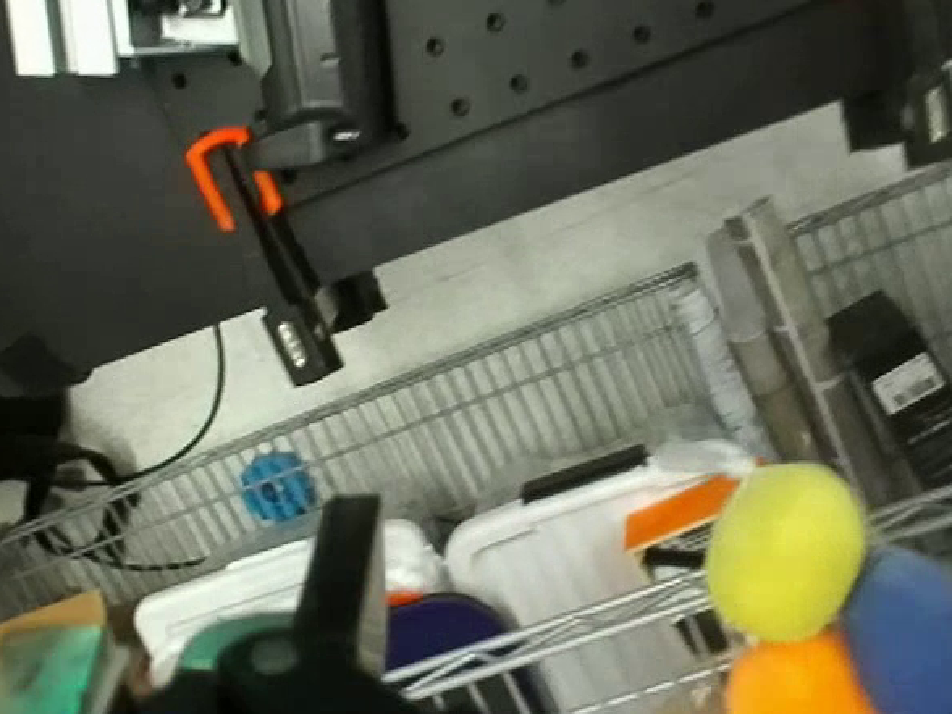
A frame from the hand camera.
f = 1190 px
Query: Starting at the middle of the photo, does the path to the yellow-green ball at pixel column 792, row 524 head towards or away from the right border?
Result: towards
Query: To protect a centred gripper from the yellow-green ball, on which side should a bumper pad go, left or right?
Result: right
